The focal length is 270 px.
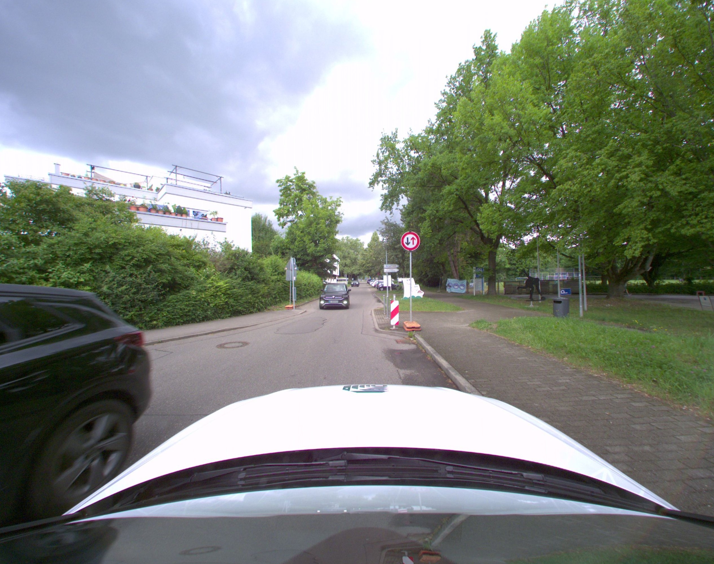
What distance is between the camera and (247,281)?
1353 centimetres

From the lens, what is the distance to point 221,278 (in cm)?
1213

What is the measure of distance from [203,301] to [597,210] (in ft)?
53.1

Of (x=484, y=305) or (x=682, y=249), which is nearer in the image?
(x=682, y=249)

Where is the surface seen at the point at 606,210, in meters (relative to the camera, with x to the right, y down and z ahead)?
(10.17, -2.87, 10.94)

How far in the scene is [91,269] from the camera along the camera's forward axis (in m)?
7.74

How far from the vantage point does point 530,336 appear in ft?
19.2

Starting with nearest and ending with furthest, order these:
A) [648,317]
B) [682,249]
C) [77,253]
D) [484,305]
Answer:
[77,253] → [682,249] → [648,317] → [484,305]

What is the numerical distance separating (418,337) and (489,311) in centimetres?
984

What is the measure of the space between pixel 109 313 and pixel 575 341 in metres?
6.84

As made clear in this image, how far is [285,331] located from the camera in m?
8.86

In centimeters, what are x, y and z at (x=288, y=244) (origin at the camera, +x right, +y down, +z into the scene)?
(-800, -430, 3219)

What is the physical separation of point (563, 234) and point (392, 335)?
11091mm

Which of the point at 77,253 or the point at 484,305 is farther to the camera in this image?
the point at 484,305

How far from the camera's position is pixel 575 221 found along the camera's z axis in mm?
12317

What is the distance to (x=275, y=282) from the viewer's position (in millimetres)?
16641

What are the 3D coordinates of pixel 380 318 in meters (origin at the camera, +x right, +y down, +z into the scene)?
(0.98, 1.51, 11.35)

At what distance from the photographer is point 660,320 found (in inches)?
438

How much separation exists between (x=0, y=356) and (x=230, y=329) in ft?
26.2

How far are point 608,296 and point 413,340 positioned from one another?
19626 millimetres

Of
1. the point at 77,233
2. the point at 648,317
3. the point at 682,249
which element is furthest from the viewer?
the point at 648,317

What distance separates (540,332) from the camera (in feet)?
19.4

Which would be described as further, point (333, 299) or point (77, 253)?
point (333, 299)
